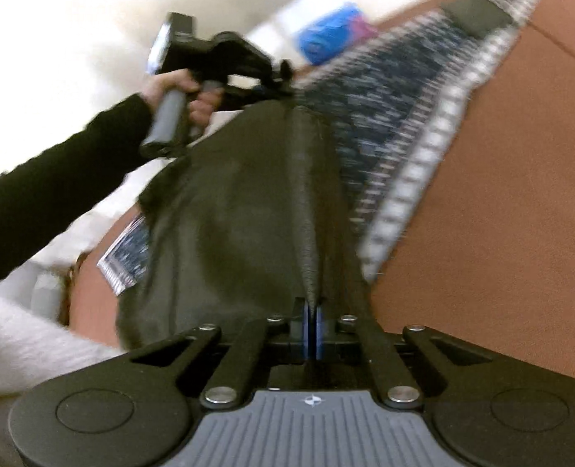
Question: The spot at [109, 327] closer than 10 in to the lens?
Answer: No

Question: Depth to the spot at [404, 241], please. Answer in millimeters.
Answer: I'd estimate 236 mm.

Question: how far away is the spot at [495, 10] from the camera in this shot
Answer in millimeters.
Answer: 266 mm, roughly.

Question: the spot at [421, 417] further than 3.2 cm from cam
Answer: Yes

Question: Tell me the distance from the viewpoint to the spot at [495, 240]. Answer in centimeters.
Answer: The depth is 18.6 cm.

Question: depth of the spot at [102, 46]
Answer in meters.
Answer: The camera is 0.468 m from the spot at [102, 46].

